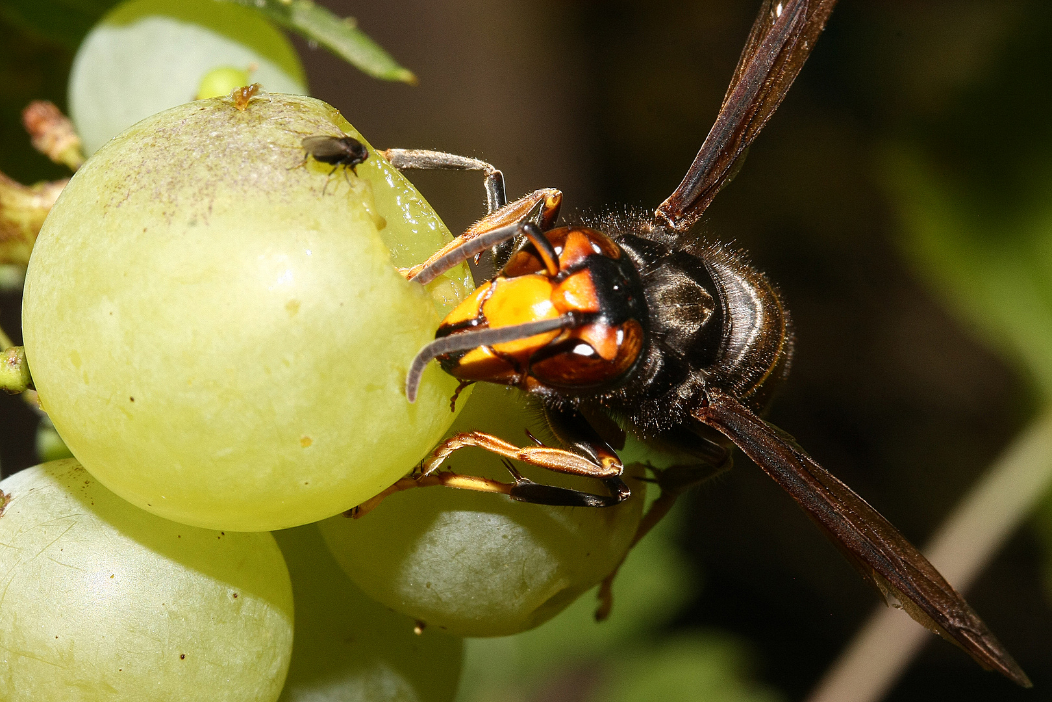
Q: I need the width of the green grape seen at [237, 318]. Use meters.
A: Approx. 0.017m
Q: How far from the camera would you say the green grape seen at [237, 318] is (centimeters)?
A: Approx. 5.4cm
